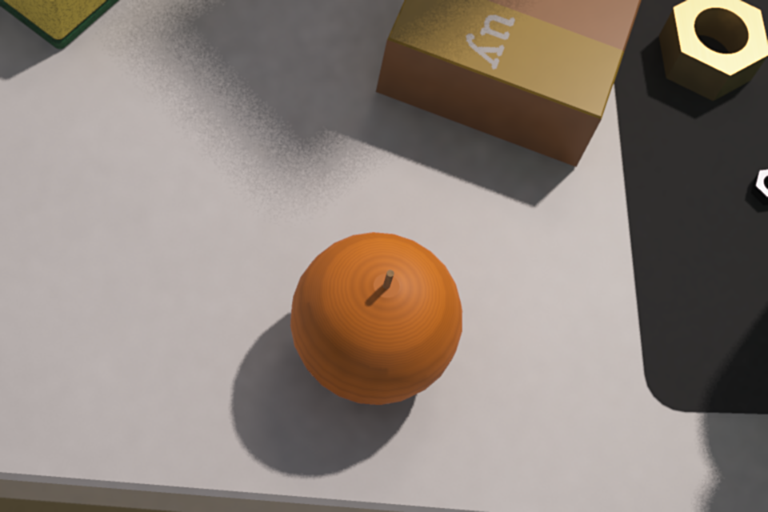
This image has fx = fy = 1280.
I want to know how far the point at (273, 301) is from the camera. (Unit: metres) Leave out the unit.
0.483

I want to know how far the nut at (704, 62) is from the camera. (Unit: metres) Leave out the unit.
0.531

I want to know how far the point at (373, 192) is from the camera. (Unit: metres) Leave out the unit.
0.508

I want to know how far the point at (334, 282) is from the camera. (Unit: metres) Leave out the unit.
0.432

